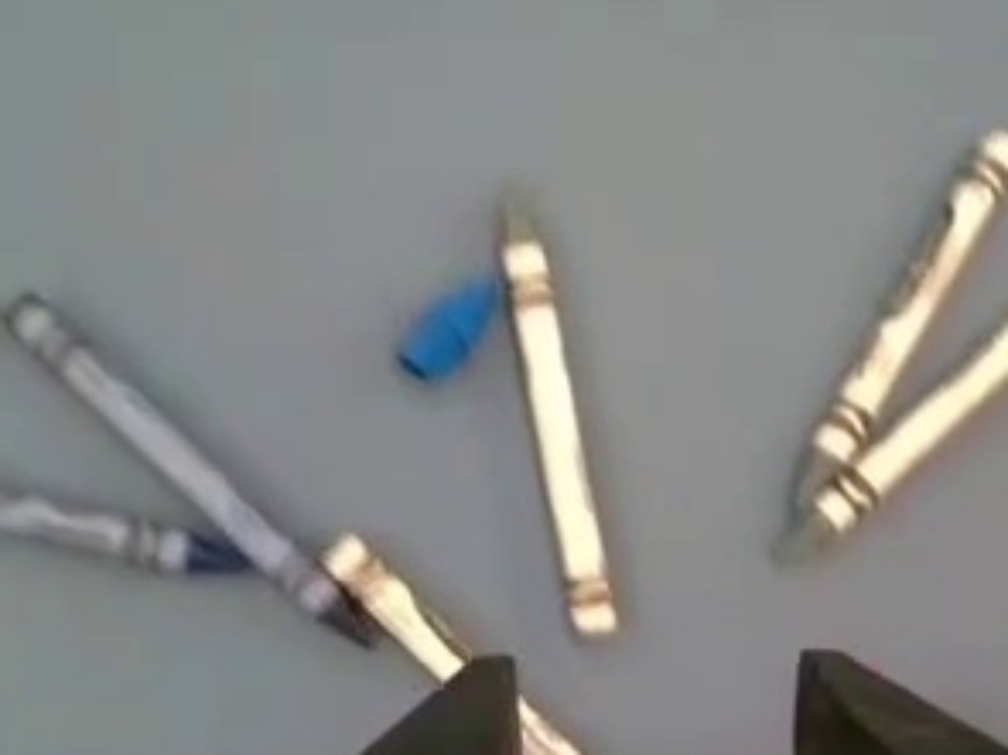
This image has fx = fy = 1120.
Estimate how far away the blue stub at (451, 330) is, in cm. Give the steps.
Real size ≈ 2.6 cm
Edge pixels: (409, 373), (498, 283)
Apparent size = √((498 - 409)² + (373 - 283)²) = 127 px
Depth = focal length × real size / apparent size = 1120 × 2.6 / 127 = 22.9 cm
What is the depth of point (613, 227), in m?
0.227
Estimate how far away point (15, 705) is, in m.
0.211
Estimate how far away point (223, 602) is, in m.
0.217
